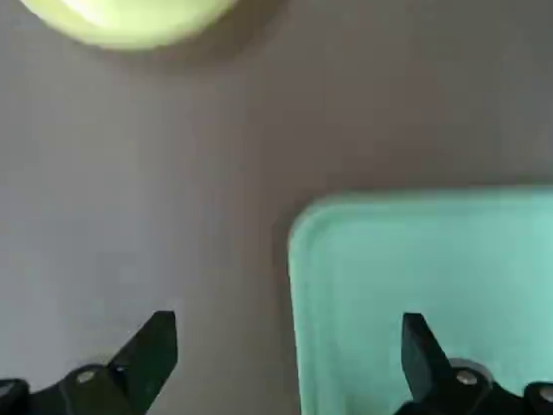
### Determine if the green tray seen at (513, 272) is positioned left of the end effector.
No.

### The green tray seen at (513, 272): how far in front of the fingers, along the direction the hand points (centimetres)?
Something like 8.2 centimeters.

